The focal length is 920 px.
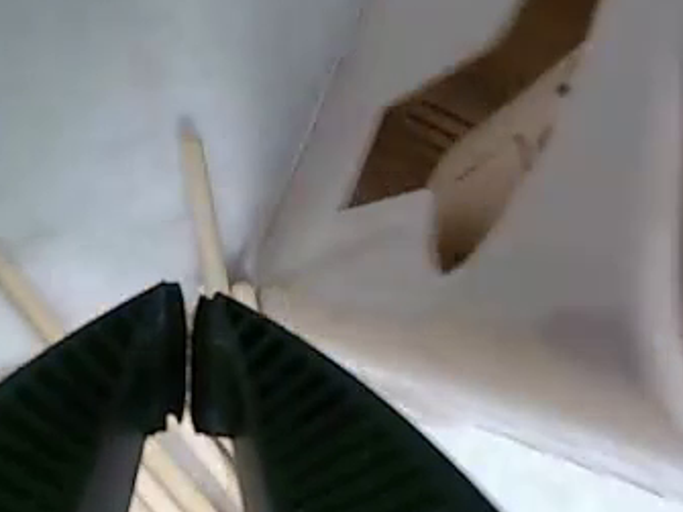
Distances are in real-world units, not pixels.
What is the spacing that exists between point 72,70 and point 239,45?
44 millimetres

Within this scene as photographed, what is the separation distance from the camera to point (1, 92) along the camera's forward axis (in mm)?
215

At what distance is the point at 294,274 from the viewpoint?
0.660 ft

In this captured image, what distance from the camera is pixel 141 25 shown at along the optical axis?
0.228 metres

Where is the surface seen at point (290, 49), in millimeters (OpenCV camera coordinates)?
(-13, -54, 241)

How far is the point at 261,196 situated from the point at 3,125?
67 mm

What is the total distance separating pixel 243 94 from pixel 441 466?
153mm

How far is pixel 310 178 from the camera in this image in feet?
0.726

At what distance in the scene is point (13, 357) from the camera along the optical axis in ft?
0.697

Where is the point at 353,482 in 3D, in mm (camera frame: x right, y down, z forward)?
(1, 23, 97)

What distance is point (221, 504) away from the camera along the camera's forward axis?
225 millimetres

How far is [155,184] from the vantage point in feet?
0.741

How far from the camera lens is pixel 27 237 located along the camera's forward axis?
215 millimetres

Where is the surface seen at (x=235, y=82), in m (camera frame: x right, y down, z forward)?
(-0.027, -0.045, 0.235)

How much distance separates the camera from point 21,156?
0.216 m

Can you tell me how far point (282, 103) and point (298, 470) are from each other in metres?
0.153

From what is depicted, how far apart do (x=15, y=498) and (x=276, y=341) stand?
0.042 meters
